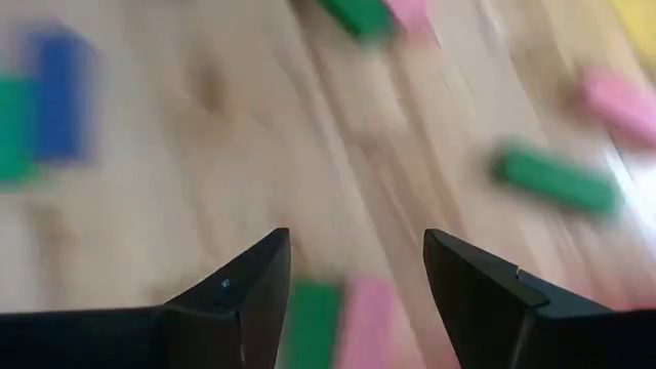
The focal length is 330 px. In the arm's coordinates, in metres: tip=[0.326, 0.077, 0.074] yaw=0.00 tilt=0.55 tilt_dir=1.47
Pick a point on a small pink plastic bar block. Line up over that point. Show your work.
Small pink plastic bar block: pixel (622, 103)
Spot straight below the gripper: (343, 244)
Offset right in the picture ≈ 0.176 m
Offset up in the picture ≈ 0.088 m
Picture right, in the arm's axes = (cos(yaw), sin(yaw)) = (cos(0.00), sin(0.00)) = (1.000, 0.000)
Picture up, in the arm's axes = (-sin(yaw), cos(yaw)) = (0.000, 1.000)
Move = offset right × picture right + offset up × picture up = 0.176 × (1.000, 0.000) + 0.088 × (0.000, 1.000) = (0.176, 0.088) m
Target = tip + move = (0.326, 0.077) + (0.176, 0.088) = (0.502, 0.165) m
Length of the move = √(0.176² + 0.088²) = 0.197 m
Lined up to begin with (within 0.02 m)? 0.197 ≥ 0.02, so no
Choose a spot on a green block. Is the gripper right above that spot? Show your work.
Green block: pixel (568, 183)
Spot straight below the gripper: (343, 244)
Offset right in the picture ≈ 0.134 m
Offset up in the picture ≈ 0.035 m
Picture right, in the arm's axes = (cos(yaw), sin(yaw)) = (cos(0.00), sin(0.00)) = (1.000, 0.000)
Picture up, in the arm's axes = (-sin(yaw), cos(yaw)) = (0.000, 1.000)
Move = offset right × picture right + offset up × picture up = 0.134 × (1.000, 0.000) + 0.035 × (0.000, 1.000) = (0.134, 0.035) m
Target = tip + move = (0.326, 0.077) + (0.134, 0.035) = (0.460, 0.112) m
Length of the move = √(0.134² + 0.035²) = 0.138 m
Lined up (within 0.02 m)? 0.138 ≥ 0.02, so no
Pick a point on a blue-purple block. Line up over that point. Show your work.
Blue-purple block: pixel (59, 52)
Spot straight below the gripper: (343, 244)
Offset right in the picture ≈ -0.159 m
Offset up in the picture ≈ 0.104 m
Picture right, in the arm's axes = (cos(yaw), sin(yaw)) = (cos(0.00), sin(0.00)) = (1.000, 0.000)
Picture up, in the arm's axes = (-sin(yaw), cos(yaw)) = (0.000, 1.000)
Move = offset right × picture right + offset up × picture up = -0.159 × (1.000, 0.000) + 0.104 × (0.000, 1.000) = (-0.159, 0.104) m
Target = tip + move = (0.326, 0.077) + (-0.159, 0.104) = (0.167, 0.181) m
Length of the move = √((-0.159)² + 0.104²) = 0.190 m
Lined up to begin with (within 0.02 m)? 0.190 ≥ 0.02, so no
